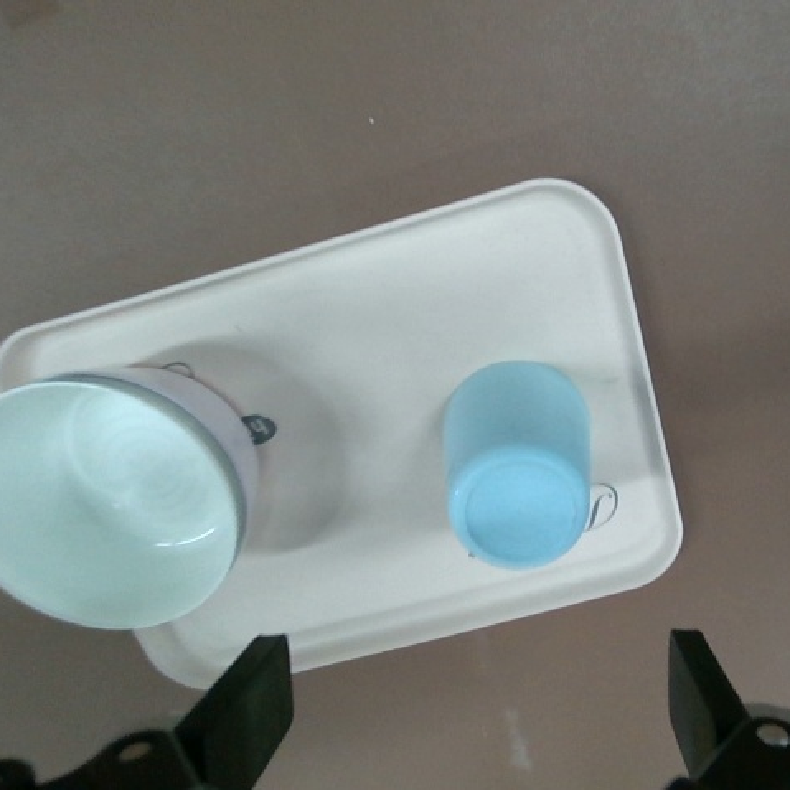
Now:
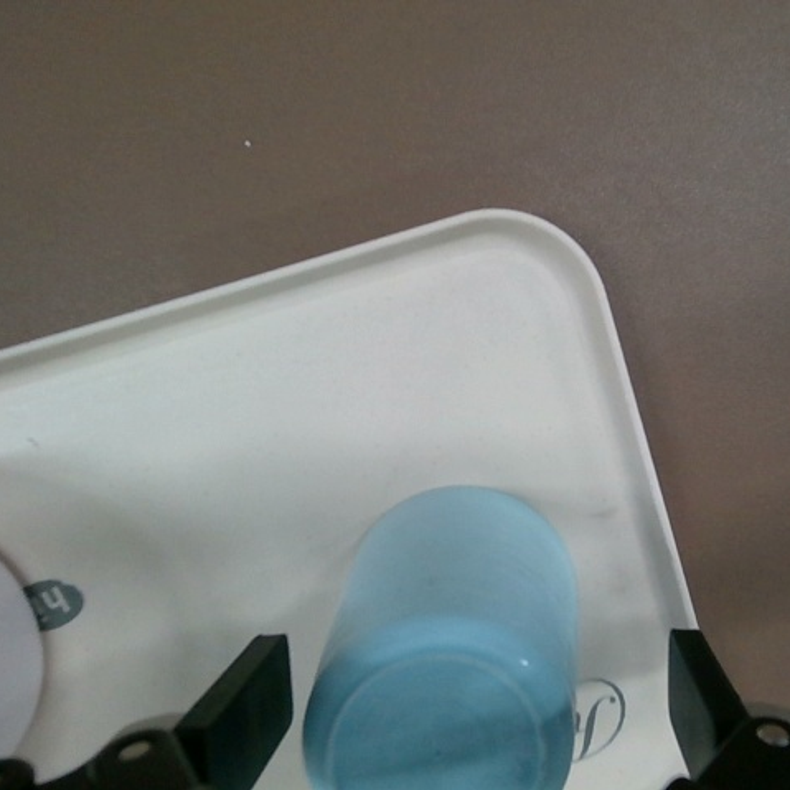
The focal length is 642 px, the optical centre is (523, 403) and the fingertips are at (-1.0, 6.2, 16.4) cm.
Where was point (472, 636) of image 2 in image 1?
[537, 454]
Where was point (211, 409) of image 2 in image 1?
[354, 309]
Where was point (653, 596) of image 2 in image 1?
[640, 433]
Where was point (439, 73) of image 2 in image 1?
[504, 67]
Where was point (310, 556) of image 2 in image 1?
[421, 404]
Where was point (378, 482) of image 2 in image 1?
[463, 357]
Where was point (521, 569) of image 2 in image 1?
[560, 417]
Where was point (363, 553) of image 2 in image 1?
[458, 403]
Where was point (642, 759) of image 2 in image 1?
[626, 531]
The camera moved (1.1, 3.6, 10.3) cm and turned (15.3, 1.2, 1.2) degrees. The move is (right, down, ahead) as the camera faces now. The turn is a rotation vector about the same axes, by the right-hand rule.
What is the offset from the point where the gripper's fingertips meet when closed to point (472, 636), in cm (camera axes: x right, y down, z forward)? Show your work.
In image 1: (537, 454)
Lens distortion: small
Without the rotation = (537, 454) rotated by (-15.3, -1.2, -1.2) degrees = (527, 634)
Parallax in x = 527 - 472 = 55 px
Pixels from centre = 527 - 523 = 4 px
Depth = (focal length · move right - pixels from centre · move ahead) / parallax = (642 · 1.1 - 4 · 10.3) / 55 = (706.2 - 41.2) / 55 = 665 / 55 = 12.1 cm
Right of the camera = (x - centre x) · depth / focal length = (472 - 523) · 12.1 / 642 = -1.0 cm
Down from the camera = (y - centre y) · depth / focal length = (636 - 403) · 12.1 / 642 = 4.4 cm
Offset = (right, down, depth) - fingertips = (-1.0, 4.4, 12.1) - (-1.0, 6.2, 16.4) = (0.0, -1.8, -4.3) cm
Between the fingers? no
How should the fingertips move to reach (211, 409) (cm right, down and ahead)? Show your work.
In image 1: (354, 309)
Lens distortion: small
Without the rotation = (354, 309) rotated by (-15.3, -1.2, -1.2) degrees = (340, 485)
Parallax in x = 340 - 211 = 129 px
Pixels from centre = 340 - 523 = -183 px
Depth = (focal length · move right - pixels from centre · move ahead) / parallax = (642 · 1.1 - (-183) · 10.3) / 129 = (706.2 - (-1884.9)) / 129 = 2591.1 / 129 = 20.1 cm
Right of the camera = (x - centre x) · depth / focal length = (211 - 523) · 20.1 / 642 = -9.8 cm
Down from the camera = (y - centre y) · depth / focal length = (409 - 403) · 20.1 / 642 = 0.2 cm
Offset = (right, down, depth) - fingertips = (-9.8, 0.2, 20.1) - (-1.0, 6.2, 16.4) = (-8.8, -6.0, 3.7) cm
Between the fingers? no
